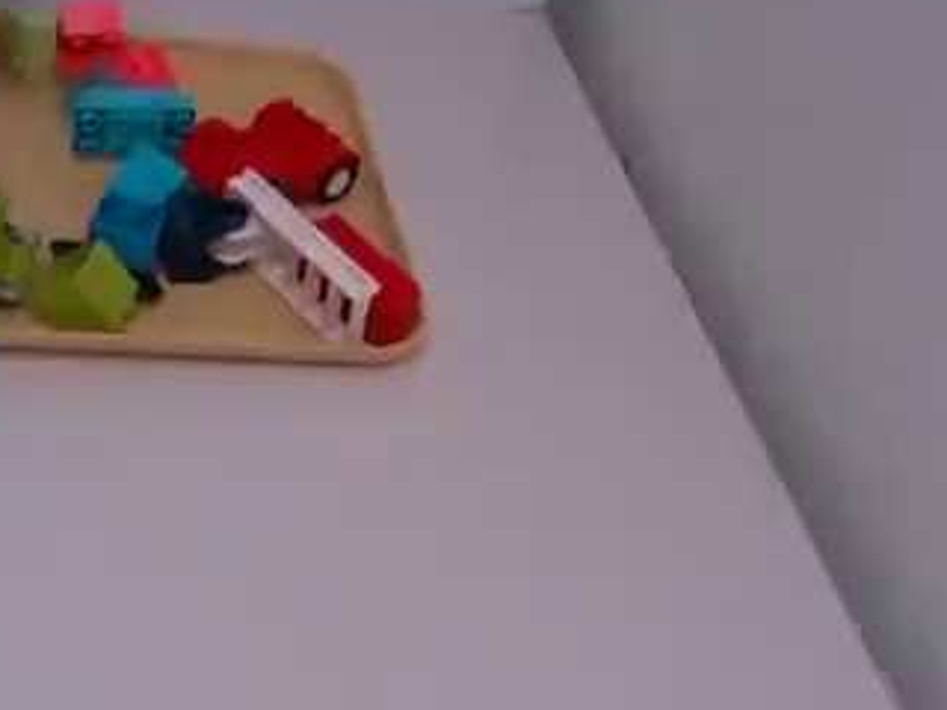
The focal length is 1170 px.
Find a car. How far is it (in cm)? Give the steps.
Pixel: (291, 149)
Edges: (190, 138), (360, 161)
Size in the image = √((360 - 190)² + (161 - 138)²) = 172 px
True size ≈ 9.2 cm
Depth = focal length · true size / size in the image = 1170 · 9.2 / 172 = 62.6 cm
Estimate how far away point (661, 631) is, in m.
0.480
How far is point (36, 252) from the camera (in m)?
0.519
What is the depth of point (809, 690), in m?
0.477
